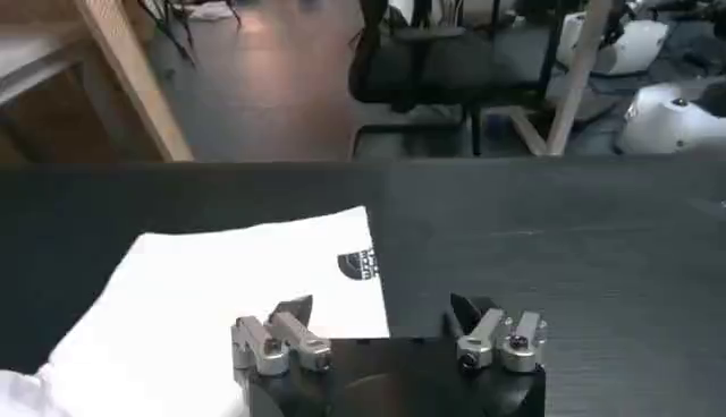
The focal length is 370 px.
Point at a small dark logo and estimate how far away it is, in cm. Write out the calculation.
Location: (354, 264)
Edges: (341, 269), (375, 262)
Span in pixels = sqrt((375 - 341)^2 + (269 - 262)^2) = 35 px
Real span ≈ 2.5 cm
Depth = focal length * real span / span in pixels = 370 * 2.5 / 35 = 26.4 cm
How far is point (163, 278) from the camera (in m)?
0.262
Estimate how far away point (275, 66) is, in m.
2.855
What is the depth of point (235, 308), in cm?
23.9
